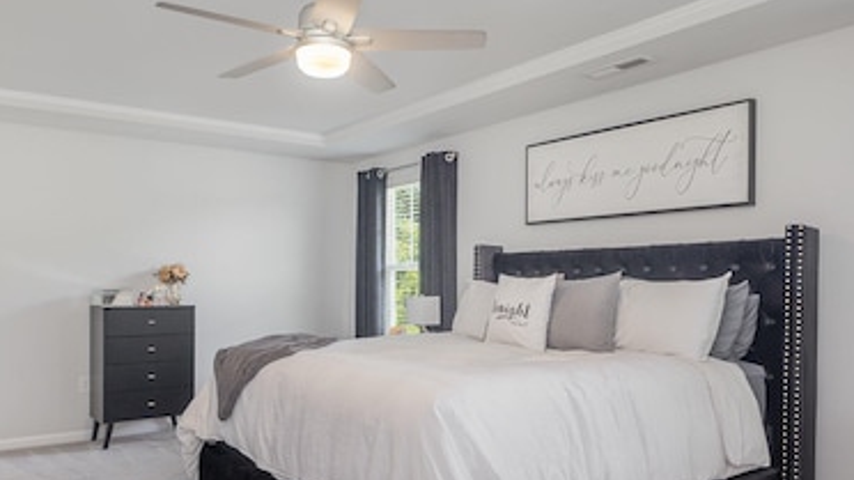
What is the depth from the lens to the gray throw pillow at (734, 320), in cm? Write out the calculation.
Edges: (746, 279), (725, 359)
Physical size across the view ≈ 40.6 cm
Size in pixels = √((746 − 725)² + (359 − 279)²) = 83 px
Focal length ≈ 700 px
Depth = focal length × physical size / size in pixels = 700 × 40.6 / 83 = 342.4 cm
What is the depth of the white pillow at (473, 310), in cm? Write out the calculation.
Edges: (481, 280), (467, 337)
Physical size across the view ≈ 36.7 cm
Size in pixels = √((481 − 467)² + (337 − 280)²) = 59 px
Depth = focal length × physical size / size in pixels = 700 × 36.7 / 59 = 435.4 cm
